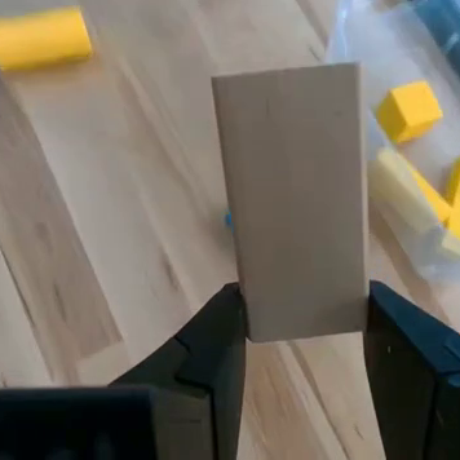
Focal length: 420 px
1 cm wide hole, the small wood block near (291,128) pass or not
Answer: no
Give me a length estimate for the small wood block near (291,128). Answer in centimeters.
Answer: 5.8
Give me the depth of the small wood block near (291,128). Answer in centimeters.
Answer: 8.4
